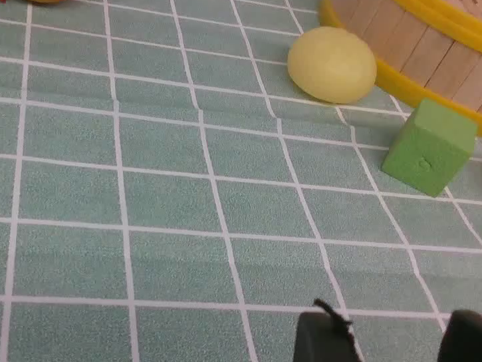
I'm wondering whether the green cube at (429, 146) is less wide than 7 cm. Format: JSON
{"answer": true}
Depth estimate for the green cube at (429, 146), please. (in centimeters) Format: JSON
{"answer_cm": 31.9}
